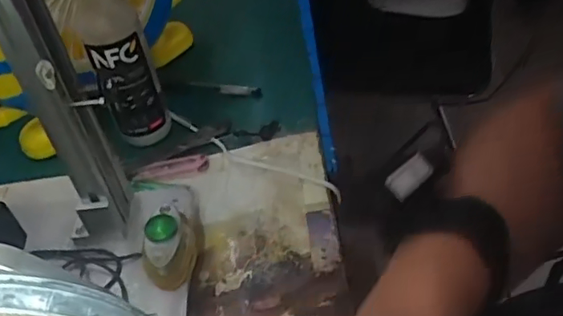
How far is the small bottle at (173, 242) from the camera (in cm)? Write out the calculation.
Edge pixels: (169, 204), (169, 290)
Actual size: about 6.4 cm
Apparent size = 290 - 204 = 86 px
Focal length: about 570 px
Distance = focal length * actual size / apparent size = 570 * 6.4 / 86 = 42.4 cm
